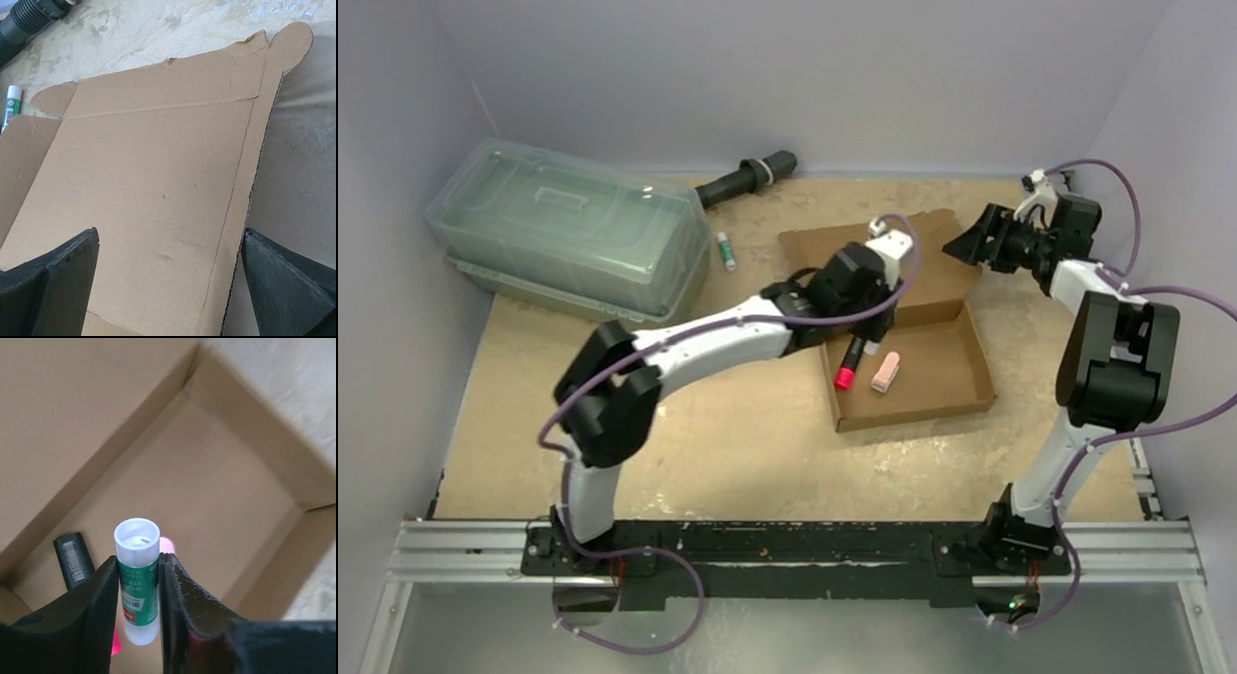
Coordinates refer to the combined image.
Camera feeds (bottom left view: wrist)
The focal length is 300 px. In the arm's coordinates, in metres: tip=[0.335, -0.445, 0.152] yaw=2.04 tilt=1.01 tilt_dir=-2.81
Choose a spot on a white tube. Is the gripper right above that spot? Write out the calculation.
White tube: at (137, 544)
Where the gripper would land: (143, 557)
Error right in the image: about -0.006 m
Error up in the image: about 0.005 m
Image right, in the arm's axes = (cos(yaw), sin(yaw)) = (cos(2.04), sin(2.04)) = (-0.452, 0.892)
Image up, in the arm's axes = (-sin(yaw), cos(yaw)) = (-0.892, -0.452)
Move = error right * image right + error up * image up = -0.006 * (-0.452, 0.892) + 0.005 * (-0.892, -0.452) = (-0.002, -0.008) m
New position = tip + move = (0.335, -0.445) + (-0.002, -0.008) = (0.333, -0.453) m
Distance to move = sqrt((-0.002)^2 + (-0.008)^2) = 0.008 m
Lined up (within 0.02 m)? 0.008 < 0.02, so yes
